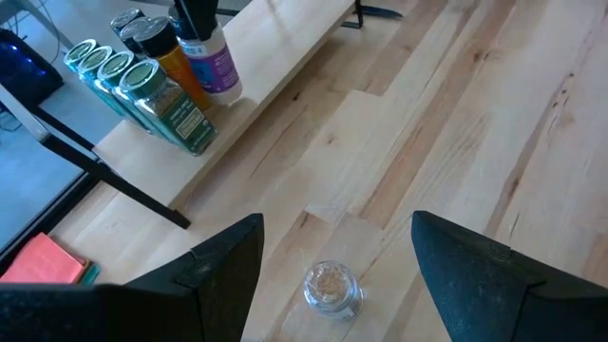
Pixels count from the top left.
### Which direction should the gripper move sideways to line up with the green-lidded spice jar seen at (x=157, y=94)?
left

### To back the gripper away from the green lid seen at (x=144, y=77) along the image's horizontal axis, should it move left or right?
right

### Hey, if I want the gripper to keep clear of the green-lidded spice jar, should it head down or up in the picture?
down

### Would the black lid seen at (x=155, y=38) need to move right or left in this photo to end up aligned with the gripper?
right

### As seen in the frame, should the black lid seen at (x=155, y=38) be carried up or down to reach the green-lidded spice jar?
down

